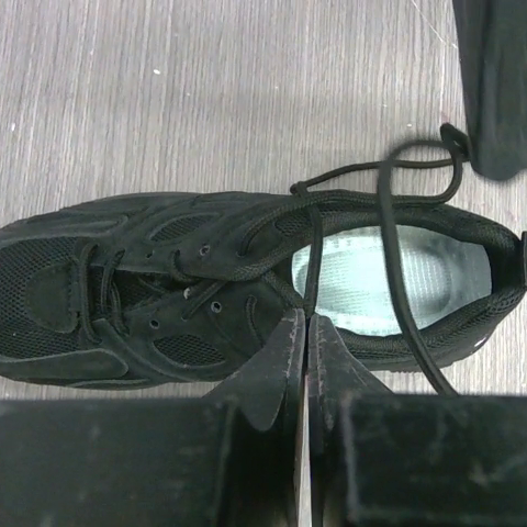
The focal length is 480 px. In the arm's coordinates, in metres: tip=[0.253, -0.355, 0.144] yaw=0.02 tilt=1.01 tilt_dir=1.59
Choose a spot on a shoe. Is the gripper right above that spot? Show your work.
Shoe: at (126, 291)
Going straight down, the gripper lands at: (306, 327)
Gap right in the picture ≈ -0.075 m
Gap up in the picture ≈ 0.014 m
Picture right, in the arm's axes = (cos(yaw), sin(yaw)) = (cos(0.02), sin(0.02)) = (1.000, 0.020)
Picture up, in the arm's axes = (-sin(yaw), cos(yaw)) = (-0.020, 1.000)
Move = gap right · picture right + gap up · picture up = -0.075 · (1.000, 0.020) + 0.014 · (-0.020, 1.000) = (-0.075, 0.013) m
Target = tip + move = (0.253, -0.355) + (-0.075, 0.013) = (0.178, -0.342) m
Length of the move = √((-0.075)² + 0.013²) = 0.076 m
Lined up (within 0.02 m)? 0.076 ≥ 0.02, so no
